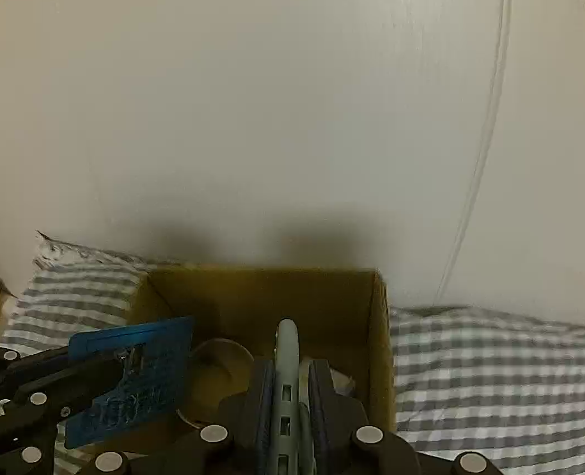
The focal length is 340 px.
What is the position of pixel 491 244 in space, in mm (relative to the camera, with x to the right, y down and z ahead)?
(185, 2, 282)

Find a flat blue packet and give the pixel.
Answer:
[132,379]

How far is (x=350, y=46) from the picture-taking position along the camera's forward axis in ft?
0.724

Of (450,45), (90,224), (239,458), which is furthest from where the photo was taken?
(90,224)

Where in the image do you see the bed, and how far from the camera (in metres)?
(528,396), 0.220 metres

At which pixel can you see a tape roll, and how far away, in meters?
(218, 368), 0.287 meters

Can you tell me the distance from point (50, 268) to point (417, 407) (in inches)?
17.85

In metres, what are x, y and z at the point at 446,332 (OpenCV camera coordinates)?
(0.140, 0.083, 0.279)

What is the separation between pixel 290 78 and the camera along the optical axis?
24.5 cm

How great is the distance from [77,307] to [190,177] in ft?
0.587

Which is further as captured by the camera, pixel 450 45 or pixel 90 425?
pixel 450 45

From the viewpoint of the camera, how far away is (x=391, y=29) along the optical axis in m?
0.205

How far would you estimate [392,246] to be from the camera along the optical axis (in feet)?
1.021

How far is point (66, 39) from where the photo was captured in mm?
245

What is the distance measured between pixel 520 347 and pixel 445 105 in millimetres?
219

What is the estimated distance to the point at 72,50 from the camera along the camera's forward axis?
252 mm

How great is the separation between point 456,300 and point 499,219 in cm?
10.4

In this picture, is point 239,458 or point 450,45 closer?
point 239,458

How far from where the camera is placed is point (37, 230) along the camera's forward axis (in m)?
0.425

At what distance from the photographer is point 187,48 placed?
0.243 metres
